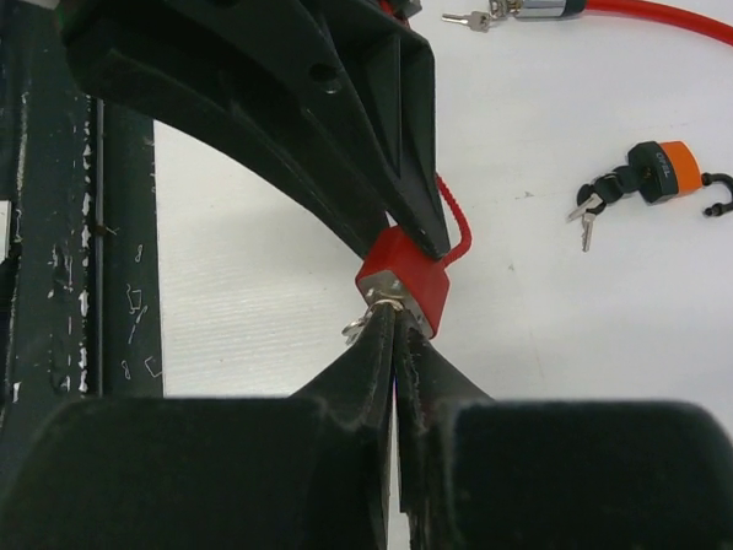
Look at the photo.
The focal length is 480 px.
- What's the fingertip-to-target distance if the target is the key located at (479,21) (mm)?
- 347 millimeters.
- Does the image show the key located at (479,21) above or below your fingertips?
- Above.
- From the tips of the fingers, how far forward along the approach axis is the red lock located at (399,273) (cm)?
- 1.7 centimeters.
